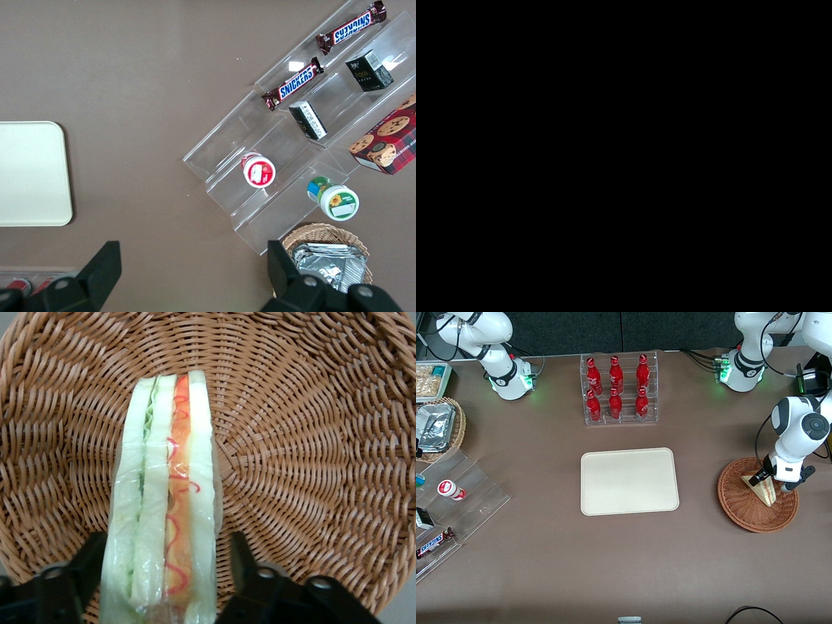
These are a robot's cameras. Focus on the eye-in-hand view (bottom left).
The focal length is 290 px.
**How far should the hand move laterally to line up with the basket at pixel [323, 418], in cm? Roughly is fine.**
Estimate: 11 cm to the right.

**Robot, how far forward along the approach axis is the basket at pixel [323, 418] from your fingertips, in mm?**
I'd say 64 mm.

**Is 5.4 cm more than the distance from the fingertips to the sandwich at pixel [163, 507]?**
Yes.

